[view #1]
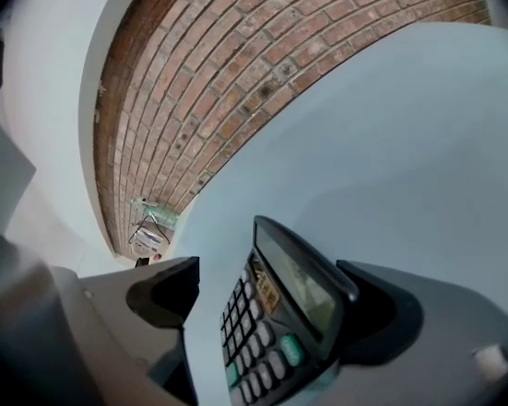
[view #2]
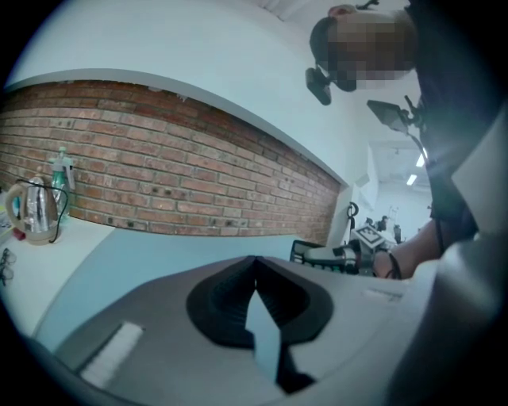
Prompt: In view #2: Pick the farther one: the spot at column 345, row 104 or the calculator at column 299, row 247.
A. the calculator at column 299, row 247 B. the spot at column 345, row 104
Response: B.

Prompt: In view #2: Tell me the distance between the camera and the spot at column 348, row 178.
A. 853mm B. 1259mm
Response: B.

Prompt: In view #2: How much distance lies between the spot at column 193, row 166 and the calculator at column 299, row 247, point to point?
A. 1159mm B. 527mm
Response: B.

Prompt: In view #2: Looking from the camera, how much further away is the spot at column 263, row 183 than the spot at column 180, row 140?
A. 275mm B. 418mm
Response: A.

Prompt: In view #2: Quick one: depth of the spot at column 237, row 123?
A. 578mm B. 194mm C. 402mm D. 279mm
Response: A.

